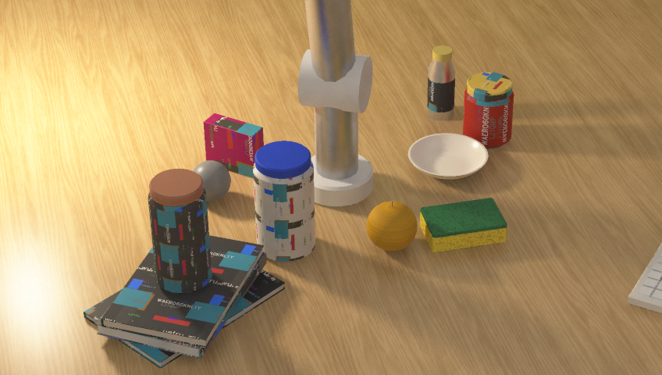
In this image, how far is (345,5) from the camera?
6.491 feet

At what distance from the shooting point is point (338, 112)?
6.878 ft

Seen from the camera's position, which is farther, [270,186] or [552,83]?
[552,83]

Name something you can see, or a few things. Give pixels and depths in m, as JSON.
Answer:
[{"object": "bottle", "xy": [441, 84], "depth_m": 2.321}, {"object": "bowl", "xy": [448, 155], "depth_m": 2.265}]

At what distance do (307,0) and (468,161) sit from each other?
1.373 feet

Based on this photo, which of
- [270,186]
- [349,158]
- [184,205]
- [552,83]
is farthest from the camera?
[552,83]

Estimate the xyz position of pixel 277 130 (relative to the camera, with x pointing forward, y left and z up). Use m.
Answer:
(2.342, 0.084, 0.090)

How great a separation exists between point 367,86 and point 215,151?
27.7 cm

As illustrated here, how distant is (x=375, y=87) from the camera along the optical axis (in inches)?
96.41

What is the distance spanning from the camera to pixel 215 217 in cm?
214.6

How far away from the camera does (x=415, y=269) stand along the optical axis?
2.035m

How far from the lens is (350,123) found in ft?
6.941

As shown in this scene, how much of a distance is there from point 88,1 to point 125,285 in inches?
36.13

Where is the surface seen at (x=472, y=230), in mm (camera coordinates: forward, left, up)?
(2058, -195, -58)

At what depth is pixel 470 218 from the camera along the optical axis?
208.0 cm

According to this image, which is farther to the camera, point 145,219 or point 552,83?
point 552,83

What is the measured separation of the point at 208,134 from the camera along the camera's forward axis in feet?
7.318

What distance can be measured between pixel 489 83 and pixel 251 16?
0.574 m
